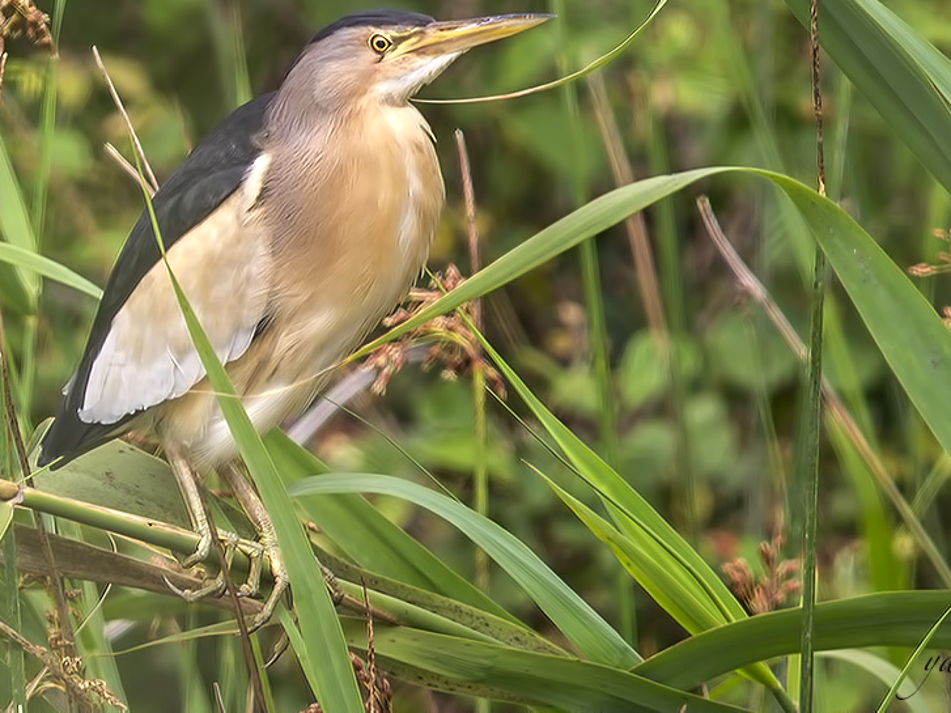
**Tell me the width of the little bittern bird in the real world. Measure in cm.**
9.3

